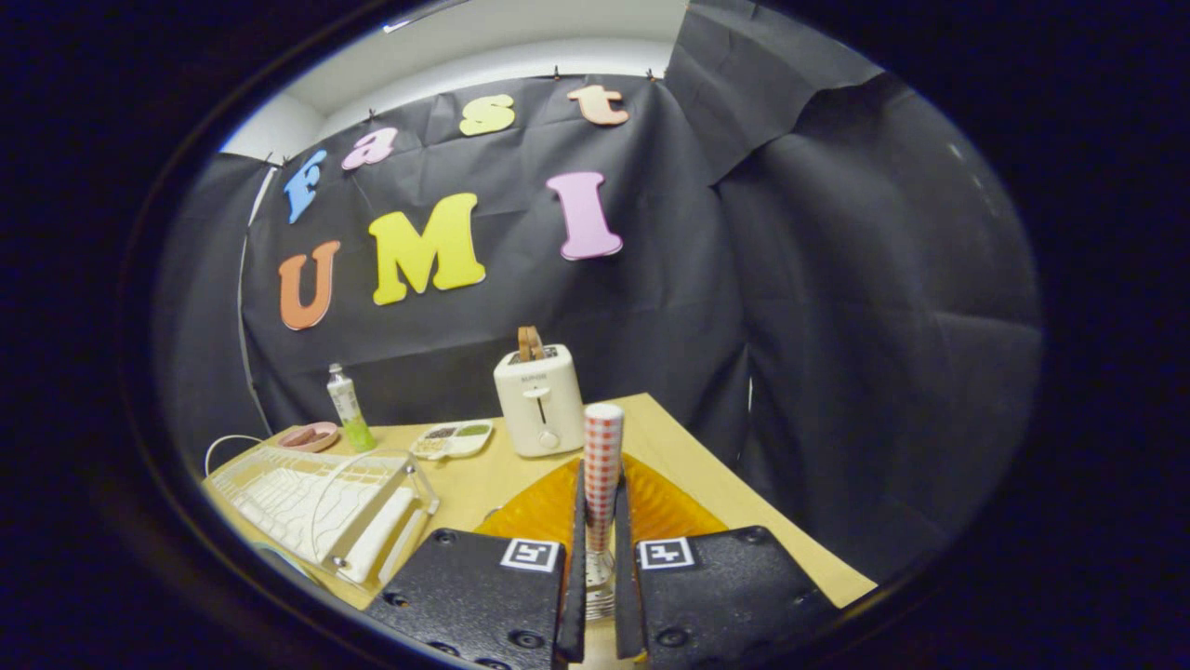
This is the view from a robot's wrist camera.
The photo places the white toaster near (535, 382) at a depth of 40.9 cm.
Width-wise, the white toaster near (535, 382) comes in at 11.9 cm.
